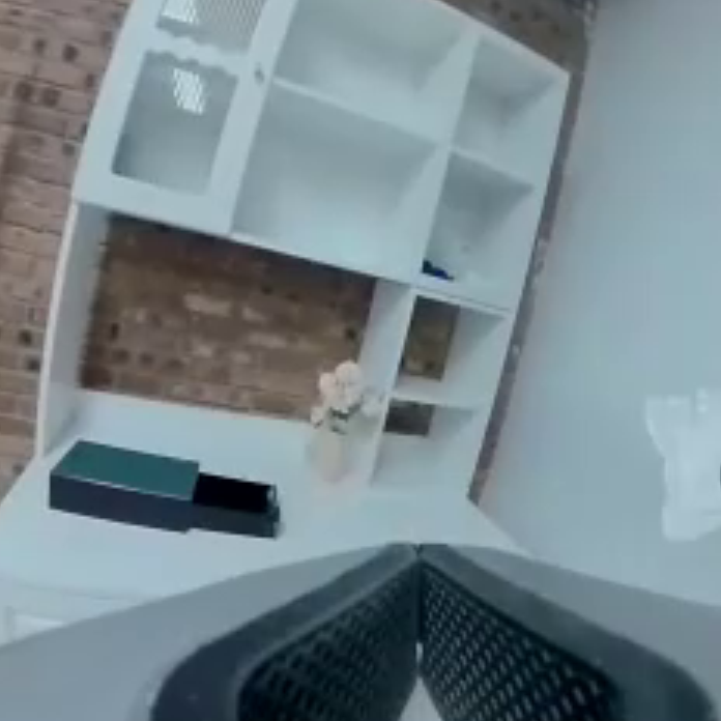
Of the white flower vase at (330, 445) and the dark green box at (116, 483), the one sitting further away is the white flower vase.
